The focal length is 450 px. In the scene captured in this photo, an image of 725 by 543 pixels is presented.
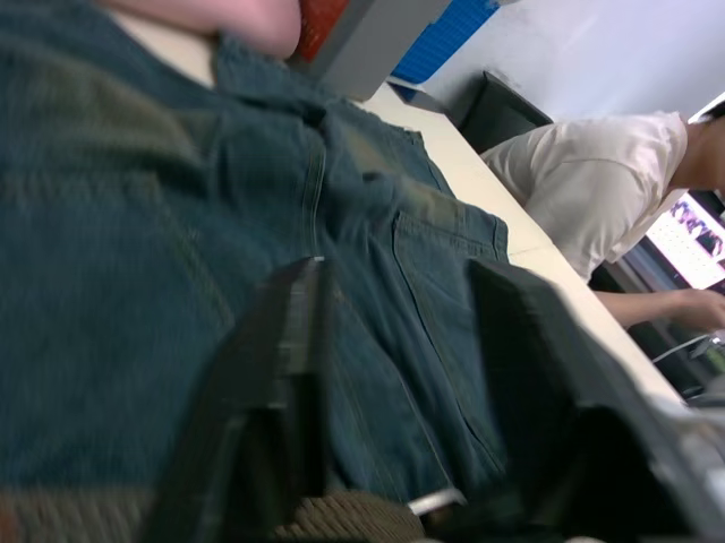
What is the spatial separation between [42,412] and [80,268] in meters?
0.060

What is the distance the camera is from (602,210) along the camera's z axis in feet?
2.724

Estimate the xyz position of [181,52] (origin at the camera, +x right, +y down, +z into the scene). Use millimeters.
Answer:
(-142, -172, 347)

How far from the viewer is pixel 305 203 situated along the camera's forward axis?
291mm

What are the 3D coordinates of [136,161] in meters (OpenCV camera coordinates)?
(-0.113, -0.055, 0.222)

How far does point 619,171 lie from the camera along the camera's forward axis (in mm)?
819

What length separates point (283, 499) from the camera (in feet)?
0.204

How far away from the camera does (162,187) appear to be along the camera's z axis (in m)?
0.232

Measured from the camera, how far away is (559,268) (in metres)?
0.608

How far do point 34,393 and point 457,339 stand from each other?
25.1cm

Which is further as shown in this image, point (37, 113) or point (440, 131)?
point (440, 131)

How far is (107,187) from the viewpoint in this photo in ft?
0.682

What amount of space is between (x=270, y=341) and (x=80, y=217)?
17.1 centimetres

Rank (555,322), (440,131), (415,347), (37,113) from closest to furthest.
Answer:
(555,322) < (37,113) < (415,347) < (440,131)

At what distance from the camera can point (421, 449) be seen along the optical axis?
0.233 meters

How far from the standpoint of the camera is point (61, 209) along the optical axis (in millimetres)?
187

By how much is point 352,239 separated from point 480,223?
192 mm

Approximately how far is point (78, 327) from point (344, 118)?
13.58 inches

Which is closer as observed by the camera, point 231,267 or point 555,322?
point 555,322

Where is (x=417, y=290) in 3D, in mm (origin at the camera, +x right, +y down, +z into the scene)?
(41, 15, 326)

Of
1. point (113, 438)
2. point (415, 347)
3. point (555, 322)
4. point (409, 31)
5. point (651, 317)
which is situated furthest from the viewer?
point (651, 317)

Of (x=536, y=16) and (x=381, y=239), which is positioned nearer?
(x=381, y=239)

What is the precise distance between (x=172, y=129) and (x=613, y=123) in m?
0.889
